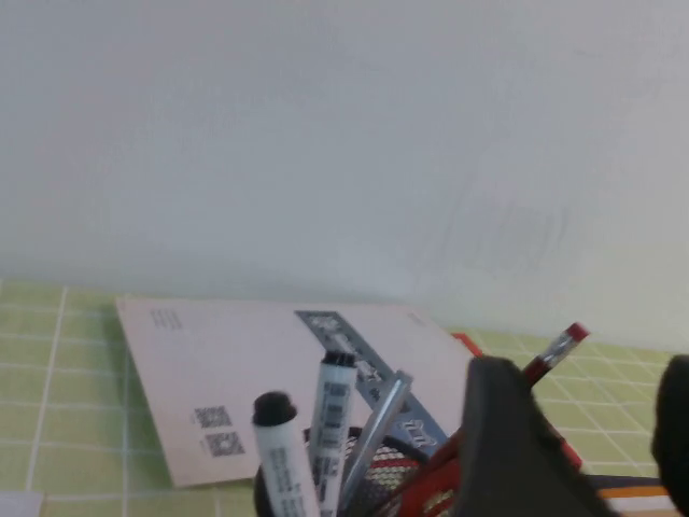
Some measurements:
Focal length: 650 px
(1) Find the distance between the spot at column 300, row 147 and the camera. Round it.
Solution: Maybe 55 centimeters.
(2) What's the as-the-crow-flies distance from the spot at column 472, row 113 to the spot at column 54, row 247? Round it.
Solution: Around 37 centimeters.
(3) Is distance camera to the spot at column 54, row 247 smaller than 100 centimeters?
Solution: Yes.
